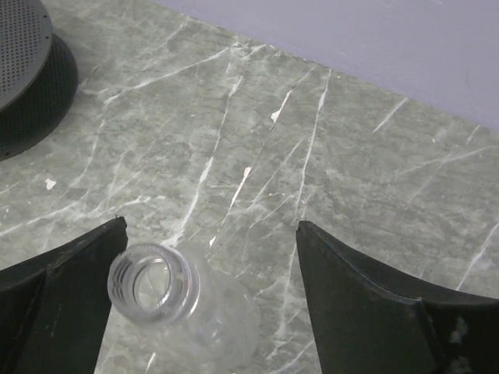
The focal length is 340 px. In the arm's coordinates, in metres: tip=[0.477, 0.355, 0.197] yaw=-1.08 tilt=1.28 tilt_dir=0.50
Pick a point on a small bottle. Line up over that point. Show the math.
Small bottle: pixel (192, 340)
Where the gripper would land: (225, 282)
Offset right in the image ≈ -0.030 m
Offset up in the image ≈ -0.050 m
Image right, in the arm's axes = (cos(yaw), sin(yaw)) = (cos(-1.08), sin(-1.08)) = (0.471, -0.882)
Image up, in the arm's axes = (-sin(yaw), cos(yaw)) = (0.882, 0.471)
Move = offset right × image right + offset up × image up = -0.030 × (0.471, -0.882) + (-0.050) × (0.882, 0.471) = (-0.058, 0.003) m
Goal = tip + move = (0.477, 0.355) + (-0.058, 0.003) = (0.419, 0.358) m
Distance to move = √((-0.058)² + 0.003²) = 0.058 m
Lined up before the move (within 0.02 m)? 0.058 ≥ 0.02, so no
